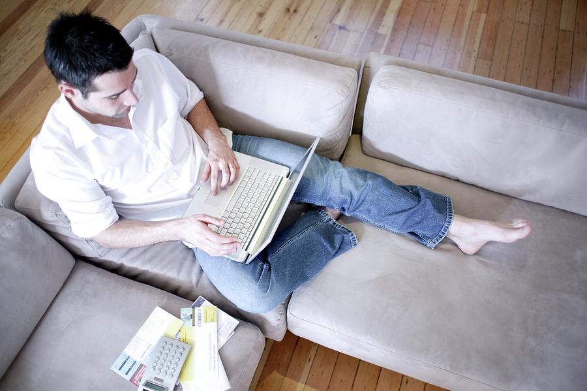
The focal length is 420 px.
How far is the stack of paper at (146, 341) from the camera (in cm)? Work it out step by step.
Edges: (171, 314), (124, 378)
True span ~ 23.2 cm
Apparent span = sqrt((171 - 124)**2 + (378 - 314)**2) = 79 px
Distance = focal length * true span / apparent span = 420 * 23.2 / 79 = 123.3 cm
